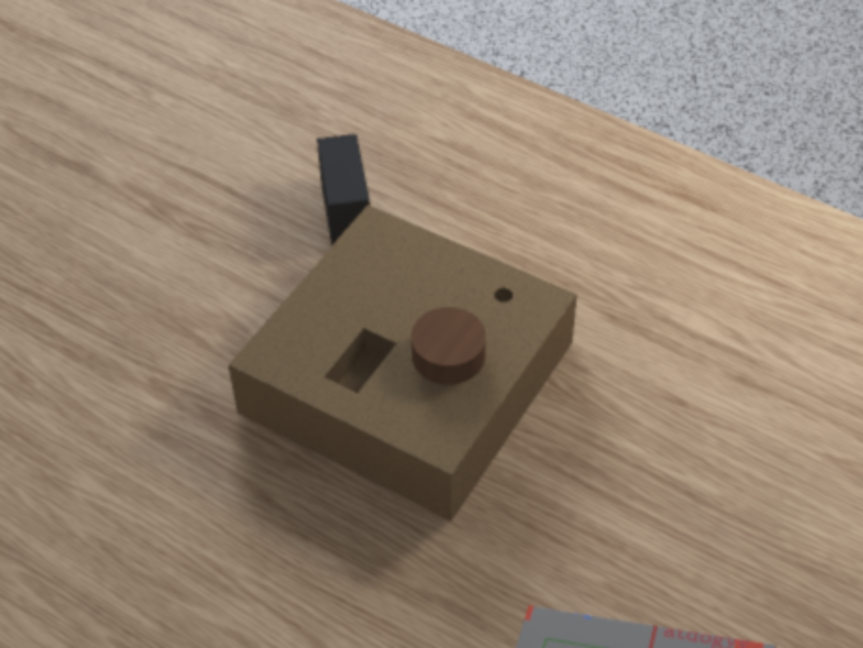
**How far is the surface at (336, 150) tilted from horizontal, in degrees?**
0 degrees

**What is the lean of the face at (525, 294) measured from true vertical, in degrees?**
90 degrees

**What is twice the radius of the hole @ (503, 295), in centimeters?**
1.3cm

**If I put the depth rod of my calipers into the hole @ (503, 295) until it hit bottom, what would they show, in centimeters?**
0.9cm

